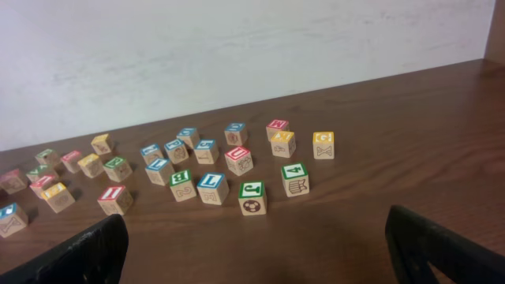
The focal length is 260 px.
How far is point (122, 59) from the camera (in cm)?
56.1
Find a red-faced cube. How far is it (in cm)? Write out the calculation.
Location: (239, 158)
Edge pixels: (233, 148), (245, 172)
Size in pixels = √((245 − 233)² + (172 − 148)²) = 27 px
Actual size ≈ 4.0 cm
Depth = focal length × actual size ÷ size in pixels = 260 × 4.0 ÷ 27 = 38.5 cm
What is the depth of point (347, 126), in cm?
45.7
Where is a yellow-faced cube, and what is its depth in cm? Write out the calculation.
Location: (282, 142)
Edge pixels: (283, 131), (283, 156)
Size in pixels = 156 − 131 = 25 px
Actual size ≈ 4.0 cm
Depth = focal length × actual size ÷ size in pixels = 260 × 4.0 ÷ 25 = 41.6 cm
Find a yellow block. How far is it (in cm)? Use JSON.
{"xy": [323, 137], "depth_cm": 38.5}
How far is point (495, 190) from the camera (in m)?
0.287
